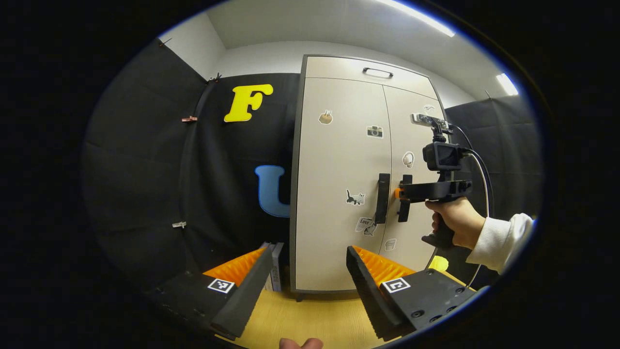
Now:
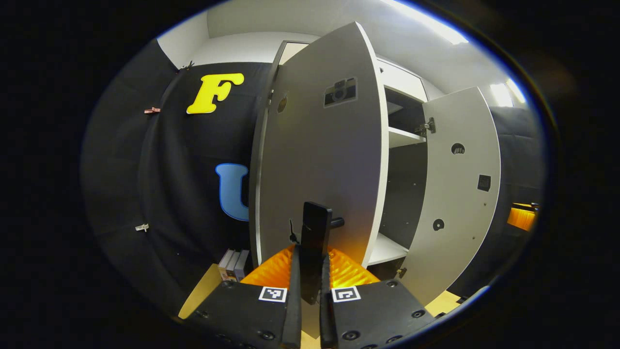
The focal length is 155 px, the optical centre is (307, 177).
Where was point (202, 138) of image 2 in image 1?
[241, 143]
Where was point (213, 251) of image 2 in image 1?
[247, 244]
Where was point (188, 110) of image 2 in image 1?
[225, 119]
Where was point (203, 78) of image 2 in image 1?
[235, 89]
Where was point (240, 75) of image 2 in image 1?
[269, 86]
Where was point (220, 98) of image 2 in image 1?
[254, 107]
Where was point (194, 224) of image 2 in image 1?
[232, 220]
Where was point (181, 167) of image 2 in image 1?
[222, 169]
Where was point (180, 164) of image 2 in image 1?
[221, 166]
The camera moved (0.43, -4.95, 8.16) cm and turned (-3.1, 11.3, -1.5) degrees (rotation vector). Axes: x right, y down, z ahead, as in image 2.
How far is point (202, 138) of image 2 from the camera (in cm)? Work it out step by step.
In image 1: (241, 143)
Lens distortion: too large to triangulate
Depth by eye ~ 61.5 cm
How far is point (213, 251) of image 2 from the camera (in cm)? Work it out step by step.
In image 1: (247, 244)
Lens distortion: too large to triangulate
Depth by eye ~ 67.0 cm
